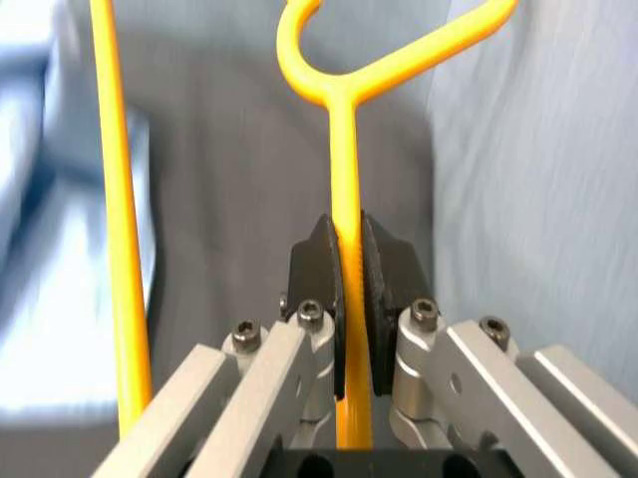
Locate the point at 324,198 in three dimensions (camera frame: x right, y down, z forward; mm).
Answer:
(7, -27, 277)

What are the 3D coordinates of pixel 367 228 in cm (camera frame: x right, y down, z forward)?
(2.0, -0.4, 12.4)

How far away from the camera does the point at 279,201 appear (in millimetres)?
264

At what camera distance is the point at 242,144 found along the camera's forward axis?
0.294 metres

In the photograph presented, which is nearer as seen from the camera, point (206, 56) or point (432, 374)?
point (432, 374)

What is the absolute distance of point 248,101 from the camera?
12.82 inches

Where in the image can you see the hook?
[299,24]

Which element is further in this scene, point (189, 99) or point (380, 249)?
point (189, 99)

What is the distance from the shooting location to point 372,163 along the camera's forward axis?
299 mm

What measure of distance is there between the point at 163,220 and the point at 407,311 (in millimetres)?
208

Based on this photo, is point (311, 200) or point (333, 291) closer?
point (333, 291)

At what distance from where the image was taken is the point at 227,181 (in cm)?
26.9

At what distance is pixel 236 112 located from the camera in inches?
12.43

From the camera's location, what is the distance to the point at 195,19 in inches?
15.29

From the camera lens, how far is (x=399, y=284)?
0.330 ft

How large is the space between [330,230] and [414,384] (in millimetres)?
52

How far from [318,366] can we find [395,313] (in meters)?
0.026

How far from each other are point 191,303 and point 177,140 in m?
0.129
